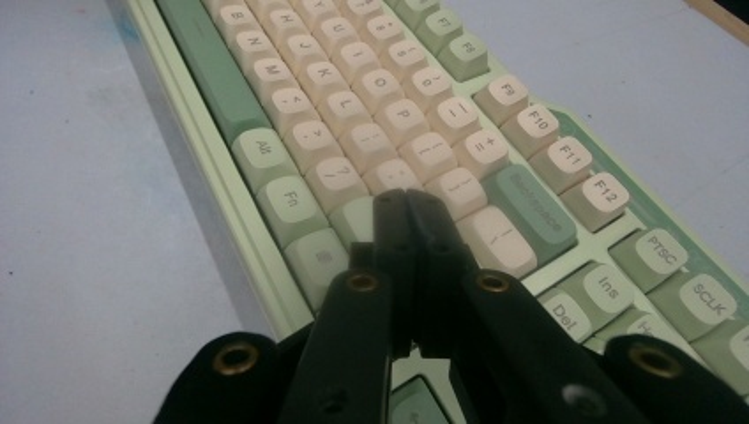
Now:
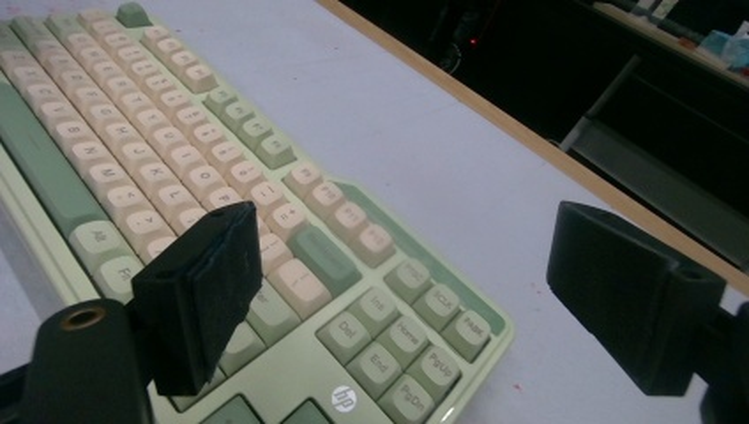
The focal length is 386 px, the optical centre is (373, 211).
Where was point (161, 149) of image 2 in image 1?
[329, 44]
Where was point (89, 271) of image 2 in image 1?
[252, 188]
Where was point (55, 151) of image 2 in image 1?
[219, 39]
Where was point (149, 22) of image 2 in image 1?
out of view
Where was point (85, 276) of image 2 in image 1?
[248, 193]
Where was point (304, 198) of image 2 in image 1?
[502, 124]
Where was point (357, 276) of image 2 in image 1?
[573, 241]
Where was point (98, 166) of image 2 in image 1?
[262, 62]
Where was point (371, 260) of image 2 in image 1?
[593, 221]
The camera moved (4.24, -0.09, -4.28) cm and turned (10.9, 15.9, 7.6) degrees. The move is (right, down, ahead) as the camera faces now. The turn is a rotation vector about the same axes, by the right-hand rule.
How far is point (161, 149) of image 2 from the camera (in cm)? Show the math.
Same point in image 1: (329, 44)
Lens distortion: small
Without the rotation = (329, 44) rotated by (-10.9, -15.9, -7.6) degrees = (202, 131)
Parallax in x = 202 − 161 = 41 px
Pixels from centre = 202 − 373 = -171 px
Depth = (focal length × move right − pixels from centre × move ahead) / parallax = (386 × 4.24 − (-171) × (-4.28)) / 41 = (1636.64 − 731.88) / 41 = 904.76 / 41 = 22.1 cm
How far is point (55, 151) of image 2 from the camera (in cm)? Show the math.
Same point in image 1: (219, 39)
Lens distortion: small
Without the rotation = (219, 39) rotated by (-10.9, -15.9, -7.6) degrees = (71, 131)
Parallax in y = 131 − 151 = -20 px
Pixels from centre = 131 − 211 = -80 px
Depth = (focal length × move down − pixels from centre × move ahead) / parallax = (386 × (-0.09) − (-80) × (-4.28)) / (-20) = (-34.74 − 342.4) / (-20) = -377.14 / (-20) = 18.9 cm
